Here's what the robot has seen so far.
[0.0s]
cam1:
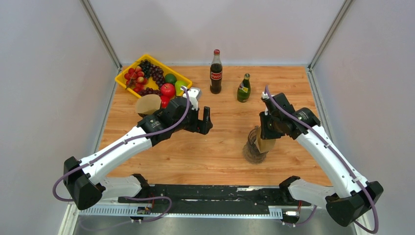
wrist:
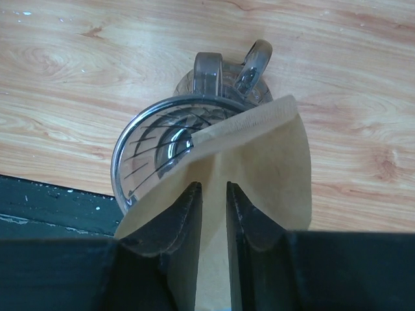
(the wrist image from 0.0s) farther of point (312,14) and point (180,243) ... point (312,14)
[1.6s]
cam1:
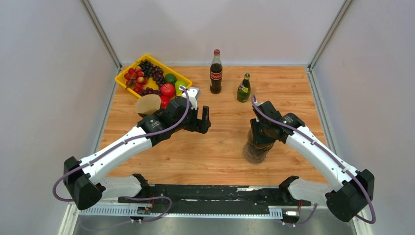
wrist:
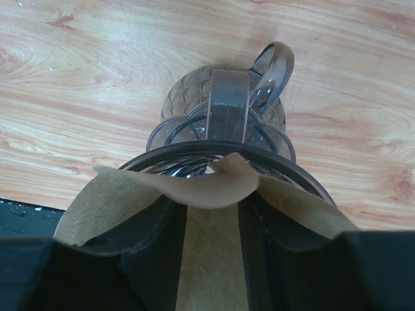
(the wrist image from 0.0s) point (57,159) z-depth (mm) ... 368
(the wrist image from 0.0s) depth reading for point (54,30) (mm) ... 302
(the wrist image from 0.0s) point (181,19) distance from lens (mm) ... 282
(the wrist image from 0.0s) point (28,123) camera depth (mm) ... 352
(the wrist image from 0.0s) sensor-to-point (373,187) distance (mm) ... 328
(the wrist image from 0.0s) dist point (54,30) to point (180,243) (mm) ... 323
